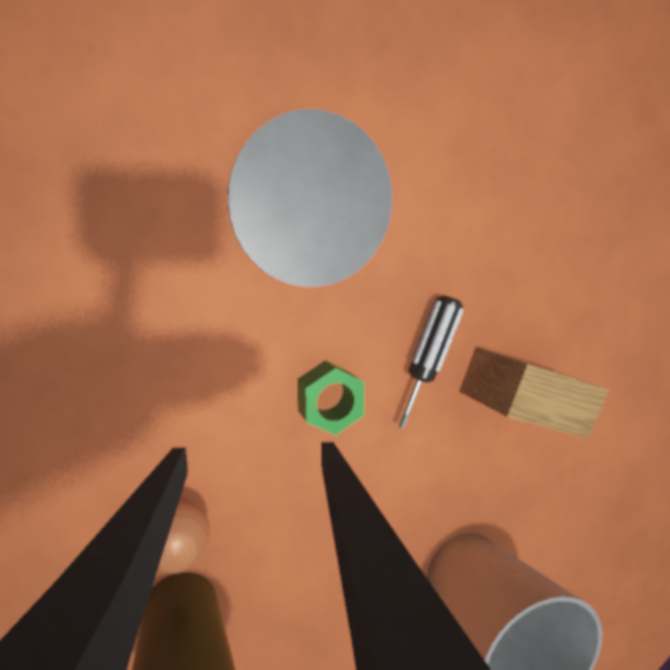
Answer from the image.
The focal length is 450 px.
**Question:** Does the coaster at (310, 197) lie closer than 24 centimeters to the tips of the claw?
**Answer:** yes

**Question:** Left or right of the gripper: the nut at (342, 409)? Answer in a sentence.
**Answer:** With respect to the fingers, the nut at (342, 409) is located on the right.

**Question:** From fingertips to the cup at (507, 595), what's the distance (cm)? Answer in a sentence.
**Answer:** From the end effector fingertips to the cup at (507, 595) it is 23.5 centimeters.

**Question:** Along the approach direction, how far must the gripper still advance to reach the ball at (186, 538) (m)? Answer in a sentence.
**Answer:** Measured along the approach axis, the fingertips are short of the ball at (186, 538) by 0.085 meters.

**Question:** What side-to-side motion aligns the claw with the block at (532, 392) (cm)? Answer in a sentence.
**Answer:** The left/right displacement of the block at (532, 392) relative to the tool tip is 16.6 centimeters right.

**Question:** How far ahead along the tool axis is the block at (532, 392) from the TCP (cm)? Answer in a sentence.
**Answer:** Projected onto the approach axis, the distance from the fingertips to the block at (532, 392) comes to 12.5 centimeters.

